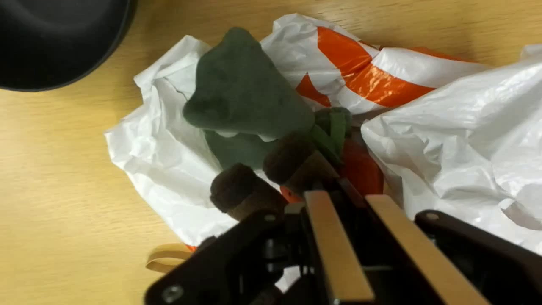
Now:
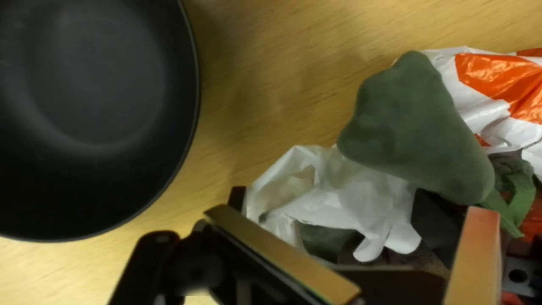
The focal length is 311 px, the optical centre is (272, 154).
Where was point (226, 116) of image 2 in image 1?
[162, 31]
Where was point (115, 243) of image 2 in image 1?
[50, 109]
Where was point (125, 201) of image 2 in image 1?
[60, 73]
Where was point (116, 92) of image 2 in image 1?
out of view
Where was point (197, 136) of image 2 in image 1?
[134, 40]
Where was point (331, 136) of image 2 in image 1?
hidden
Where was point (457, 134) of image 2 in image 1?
[292, 90]
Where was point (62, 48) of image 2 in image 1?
out of view
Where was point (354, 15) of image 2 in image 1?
out of view
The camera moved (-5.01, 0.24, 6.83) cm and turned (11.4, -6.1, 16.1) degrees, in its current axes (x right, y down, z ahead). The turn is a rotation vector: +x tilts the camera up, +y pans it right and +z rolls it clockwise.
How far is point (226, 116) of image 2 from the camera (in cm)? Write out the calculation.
In image 1: (162, 31)
Lens distortion: small
With the camera's turn undone = (162, 31) rotated by (-11.4, 6.1, -16.1) degrees = (183, 128)
Disparity in x = 183 - 226 = -43 px
Pixels from centre = 183 - 272 = -89 px
Depth = (focal length * move right - pixels from centre * move ahead) / disparity = (311 * (-5.01) - (-89) * 6.83) / (-43) = (-1558.11 - (-607.87)) / (-43) = -950.24 / (-43) = 22.1 cm
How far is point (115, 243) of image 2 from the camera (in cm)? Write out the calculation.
In image 1: (50, 109)
Lens distortion: small
With the camera's turn undone = (50, 109) rotated by (-11.4, 6.1, -16.1) degrees = (99, 227)
Disparity in x = 99 - 115 = -16 px
Pixels from centre = 99 - 272 = -173 px
Depth = (focal length * move right - pixels from centre * move ahead) / disparity = (311 * (-5.01) - (-173) * 6.83) / (-16) = (-1558.11 - (-1181.59)) / (-16) = -376.52 / (-16) = 23.5 cm
